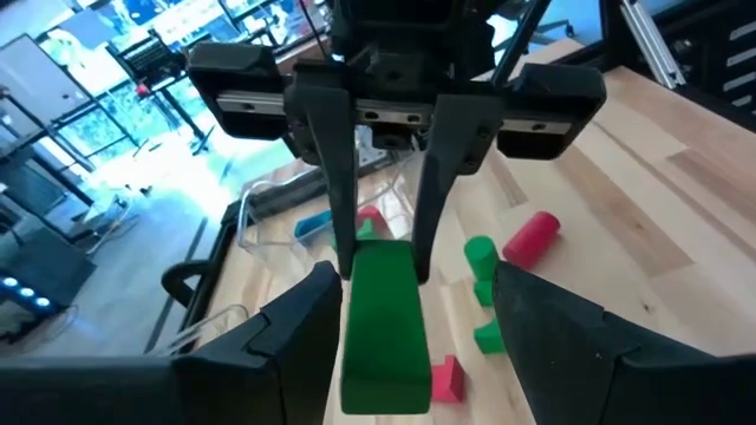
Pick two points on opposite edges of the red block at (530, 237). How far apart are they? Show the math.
Physical span ~ 3.2 cm
Opposite edges: (521, 229), (544, 251)
Apparent span = sqrt((544 - 521)**2 + (251 - 229)**2) = 32 px
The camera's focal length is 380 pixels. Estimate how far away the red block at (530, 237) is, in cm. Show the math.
Depth = focal length * physical span / apparent span = 380 * 3.2 / 32 = 38.0 cm
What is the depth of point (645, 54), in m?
0.53
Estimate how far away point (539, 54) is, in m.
0.73
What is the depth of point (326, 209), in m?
0.66
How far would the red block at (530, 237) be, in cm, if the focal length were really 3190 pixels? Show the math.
Depth = focal length * physical span / apparent span = 3190 * 3.2 / 32 = 319.0 cm
